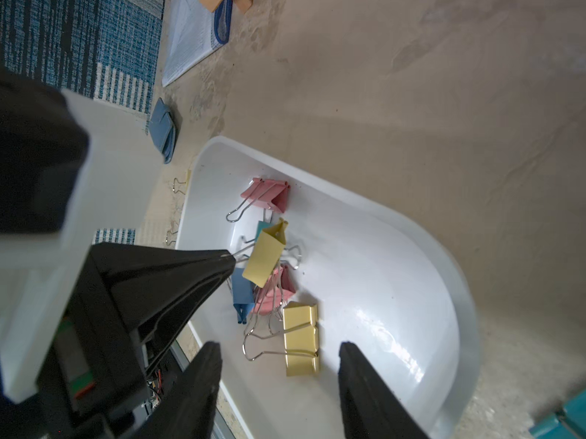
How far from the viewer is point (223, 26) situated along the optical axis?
0.327 meters

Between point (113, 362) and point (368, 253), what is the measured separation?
6.15 inches

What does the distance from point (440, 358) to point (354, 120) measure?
0.158m

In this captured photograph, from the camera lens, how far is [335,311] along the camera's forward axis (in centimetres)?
20.1

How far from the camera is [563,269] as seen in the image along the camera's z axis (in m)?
0.122

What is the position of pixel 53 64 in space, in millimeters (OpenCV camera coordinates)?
(-485, -293, 469)

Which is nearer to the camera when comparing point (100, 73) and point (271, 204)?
point (271, 204)

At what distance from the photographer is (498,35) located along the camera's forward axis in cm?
14.0

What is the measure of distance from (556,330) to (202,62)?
46.6 cm

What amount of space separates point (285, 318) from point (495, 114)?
0.610ft

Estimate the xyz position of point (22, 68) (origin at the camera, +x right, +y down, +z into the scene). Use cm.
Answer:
(-51.8, -27.0, 44.1)

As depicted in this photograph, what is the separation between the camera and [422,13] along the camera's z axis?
167 millimetres

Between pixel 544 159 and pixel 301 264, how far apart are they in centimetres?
16.3

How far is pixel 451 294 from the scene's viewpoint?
93mm

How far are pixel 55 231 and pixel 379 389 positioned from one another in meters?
0.095

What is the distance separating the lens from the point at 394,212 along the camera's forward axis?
4.25 inches

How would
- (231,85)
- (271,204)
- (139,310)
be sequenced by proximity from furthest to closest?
(231,85) > (271,204) > (139,310)

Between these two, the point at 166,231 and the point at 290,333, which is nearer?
the point at 290,333

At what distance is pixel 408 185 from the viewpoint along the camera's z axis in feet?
0.552

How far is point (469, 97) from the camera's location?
0.148m

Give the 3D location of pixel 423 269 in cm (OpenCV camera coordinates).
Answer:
(8.0, 2.9, 16.1)

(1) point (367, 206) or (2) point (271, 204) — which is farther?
(2) point (271, 204)

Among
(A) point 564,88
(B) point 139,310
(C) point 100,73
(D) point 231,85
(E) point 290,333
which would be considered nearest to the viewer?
(B) point 139,310
